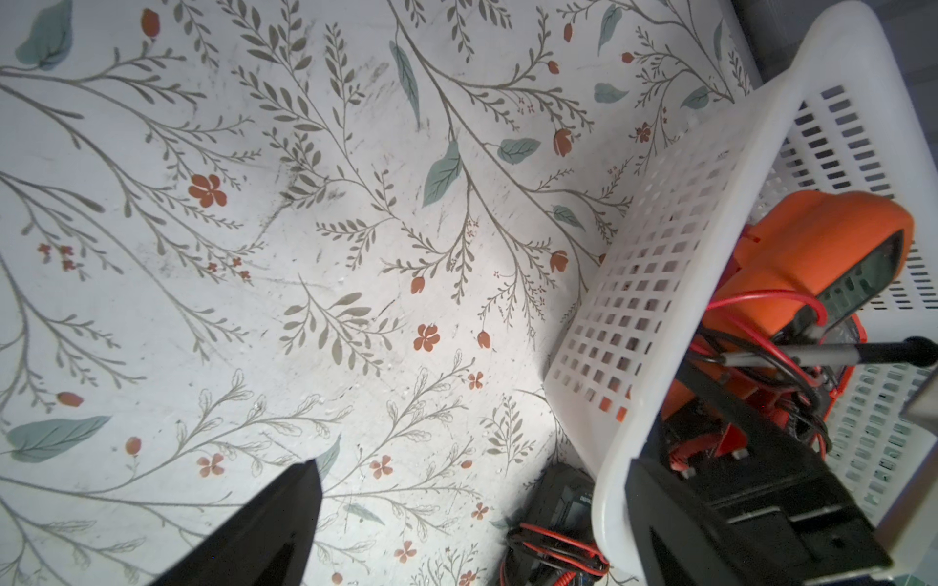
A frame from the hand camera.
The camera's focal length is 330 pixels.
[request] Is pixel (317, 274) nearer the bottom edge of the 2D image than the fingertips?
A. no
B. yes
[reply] A
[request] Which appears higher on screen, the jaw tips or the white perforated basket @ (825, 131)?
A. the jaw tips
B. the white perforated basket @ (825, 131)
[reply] B
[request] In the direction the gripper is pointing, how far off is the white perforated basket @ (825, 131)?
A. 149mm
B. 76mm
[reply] A
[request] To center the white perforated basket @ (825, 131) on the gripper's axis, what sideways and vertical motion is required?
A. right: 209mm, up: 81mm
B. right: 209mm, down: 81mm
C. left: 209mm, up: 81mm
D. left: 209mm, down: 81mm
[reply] A
